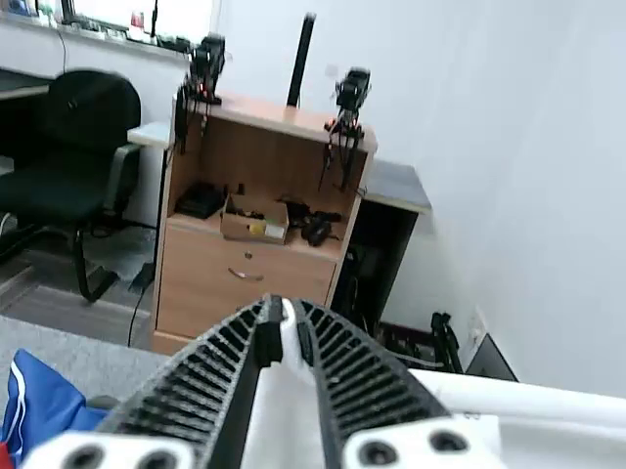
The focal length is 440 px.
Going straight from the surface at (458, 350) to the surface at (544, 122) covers 0.88 meters.
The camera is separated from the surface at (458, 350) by 1.72 meters.
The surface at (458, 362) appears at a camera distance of 1.69 meters.
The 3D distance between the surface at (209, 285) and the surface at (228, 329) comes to 1.23 meters.
